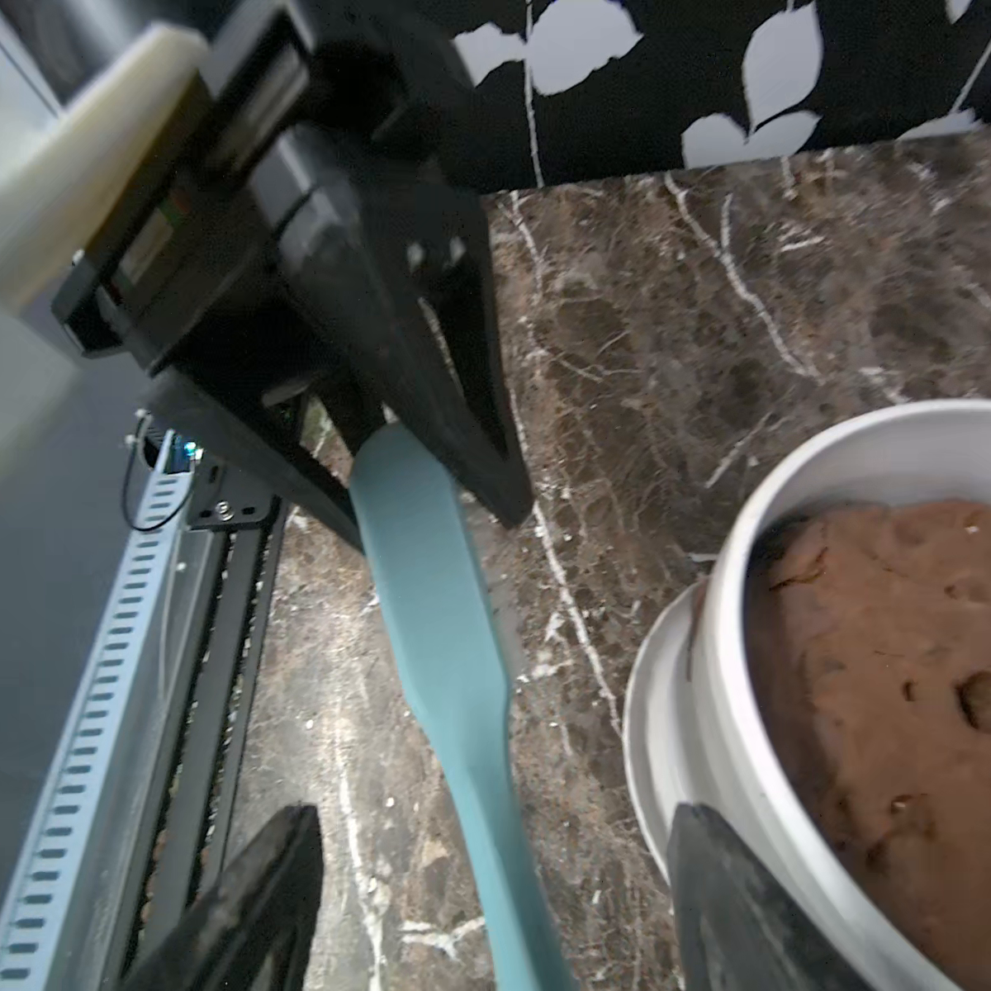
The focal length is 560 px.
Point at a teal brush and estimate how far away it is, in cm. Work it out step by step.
Location: (404, 490)
Opposite edges: (420, 722), (508, 699)
Size in pixels = √((508 - 420)² + (722 - 699)²) = 91 px
Physical size ≈ 2.2 cm
Depth = focal length · physical size / size in pixels = 560 · 2.2 / 91 = 13.5 cm
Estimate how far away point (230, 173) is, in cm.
10.7
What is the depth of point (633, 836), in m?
0.313
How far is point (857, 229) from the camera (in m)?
0.532
